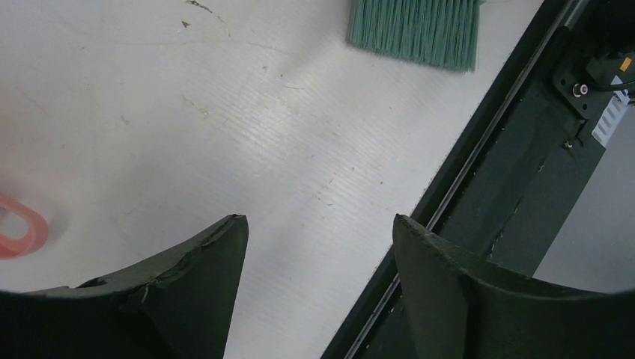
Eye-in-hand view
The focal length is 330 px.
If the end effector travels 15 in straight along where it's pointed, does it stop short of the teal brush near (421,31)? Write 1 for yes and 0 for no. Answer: 0
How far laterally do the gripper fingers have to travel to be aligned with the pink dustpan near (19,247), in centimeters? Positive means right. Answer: -16.3
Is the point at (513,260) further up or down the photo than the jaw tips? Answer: down
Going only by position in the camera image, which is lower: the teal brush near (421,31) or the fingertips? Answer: the fingertips
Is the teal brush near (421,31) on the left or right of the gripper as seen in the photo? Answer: right
